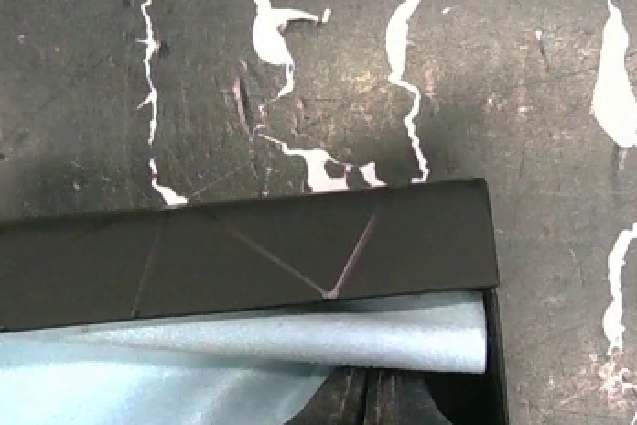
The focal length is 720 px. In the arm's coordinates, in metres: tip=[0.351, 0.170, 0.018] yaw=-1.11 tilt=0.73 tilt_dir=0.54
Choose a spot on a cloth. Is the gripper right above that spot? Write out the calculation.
Cloth: at (152, 391)
Where the gripper would land: (372, 362)
Offset right in the picture: about -0.045 m
Offset up in the picture: about -0.005 m
Picture right, in the arm's axes = (cos(yaw), sin(yaw)) = (cos(-1.11), sin(-1.11)) = (0.445, -0.896)
Picture up, in the arm's axes = (-sin(yaw), cos(yaw)) = (0.896, 0.445)
Move = offset right * picture right + offset up * picture up = -0.045 * (0.445, -0.896) + (-0.005) * (0.896, 0.445) = (-0.025, 0.038) m
New position = tip + move = (0.351, 0.170) + (-0.025, 0.038) = (0.326, 0.208) m
Distance to move = sqrt((-0.025)^2 + 0.038^2) = 0.045 m
Lined up (within 0.02 m)? 0.045 >= 0.02, so no
